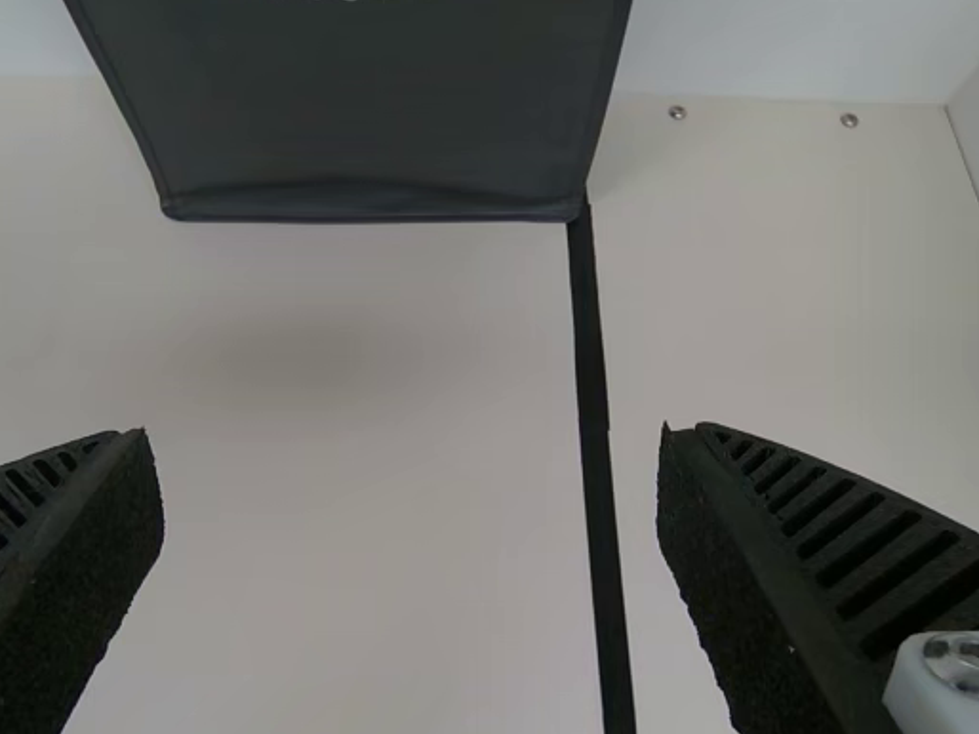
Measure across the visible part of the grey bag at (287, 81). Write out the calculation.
Actual span ≈ 28.8 cm
Endpoints: (107, 81), (610, 81)
Span in pixels = 610 - 107 = 503 px
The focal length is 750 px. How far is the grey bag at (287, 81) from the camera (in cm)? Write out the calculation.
Distance from the camera = focal length · actual span / span in pixels = 750 · 28.8 / 503 = 42.9 cm
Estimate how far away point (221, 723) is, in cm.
39.1
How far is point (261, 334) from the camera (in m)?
0.49
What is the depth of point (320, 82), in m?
0.41
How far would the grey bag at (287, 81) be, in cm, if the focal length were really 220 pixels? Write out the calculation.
Distance from the camera = focal length · actual span / span in pixels = 220 · 28.8 / 503 = 12.6 cm
